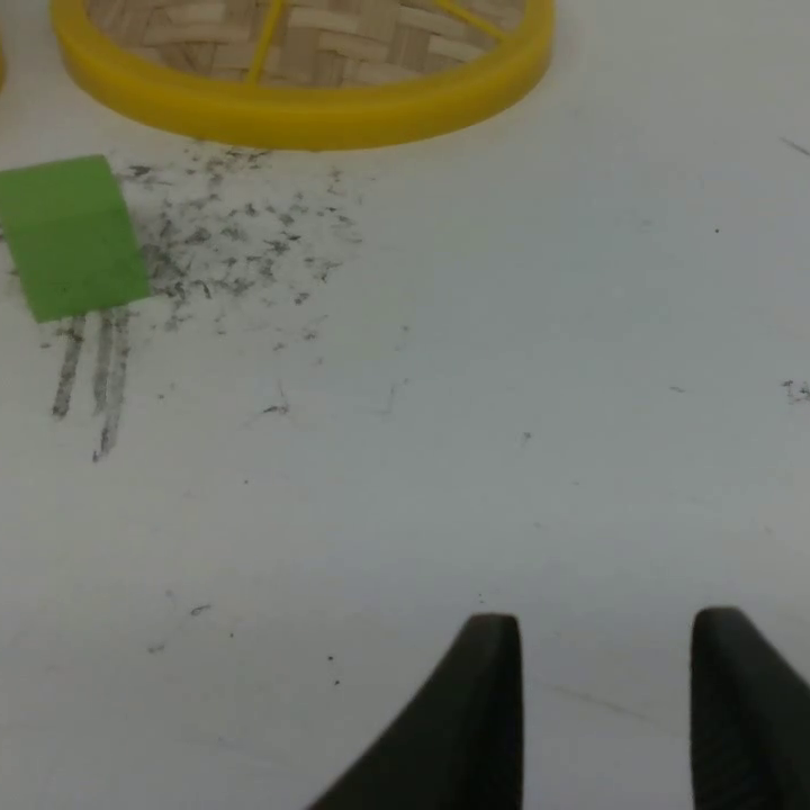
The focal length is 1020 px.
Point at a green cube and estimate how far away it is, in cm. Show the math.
Pixel: (66, 237)
Edge pixels: (48, 162), (92, 311)
Size in pixels = sqrt((92 - 48)^2 + (311 - 162)^2) = 155 px
Actual size ≈ 4.0 cm
Distance = focal length * actual size / size in pixels = 1020 * 4.0 / 155 = 26.3 cm
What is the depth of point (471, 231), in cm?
32.0
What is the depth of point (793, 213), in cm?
33.9
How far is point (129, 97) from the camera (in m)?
0.336
